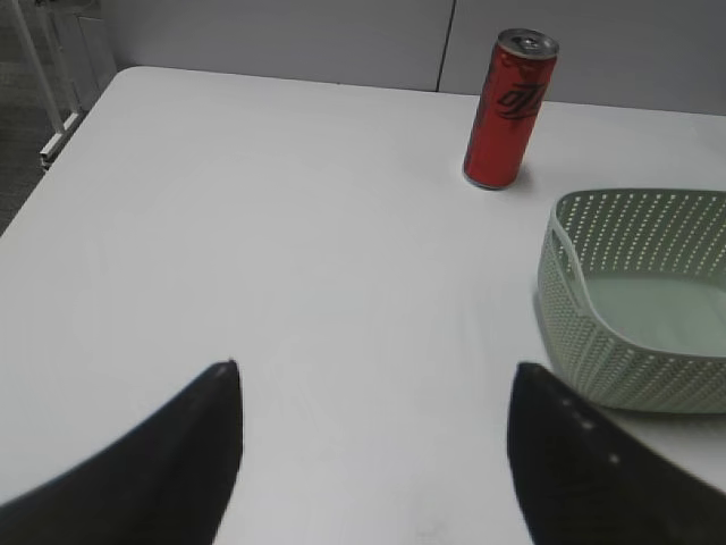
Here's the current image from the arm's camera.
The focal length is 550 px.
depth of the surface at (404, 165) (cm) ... 59.6
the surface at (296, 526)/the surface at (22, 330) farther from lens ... surface at (22, 330)
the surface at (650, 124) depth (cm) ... 70.1
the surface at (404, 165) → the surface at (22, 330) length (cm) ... 37.8
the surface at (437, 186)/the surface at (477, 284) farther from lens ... surface at (437, 186)
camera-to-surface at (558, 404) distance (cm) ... 9.7
